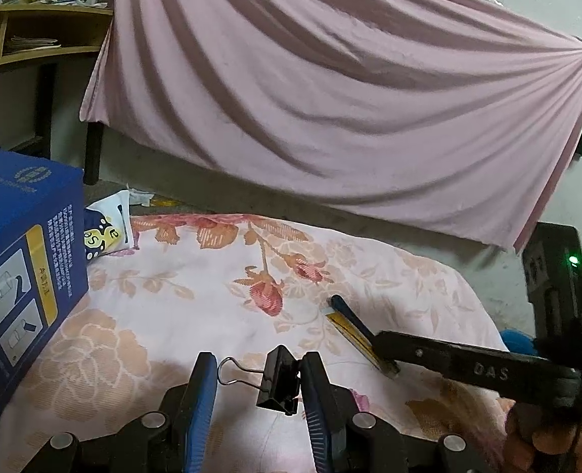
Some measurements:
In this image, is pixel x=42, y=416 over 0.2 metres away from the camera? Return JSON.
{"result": false}
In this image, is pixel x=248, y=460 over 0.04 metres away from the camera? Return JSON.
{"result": true}
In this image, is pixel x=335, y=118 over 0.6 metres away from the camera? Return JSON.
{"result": true}
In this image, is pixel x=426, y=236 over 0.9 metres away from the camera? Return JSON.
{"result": true}
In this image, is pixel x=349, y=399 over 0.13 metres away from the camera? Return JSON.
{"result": false}
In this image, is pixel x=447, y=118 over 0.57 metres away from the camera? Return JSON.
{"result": true}
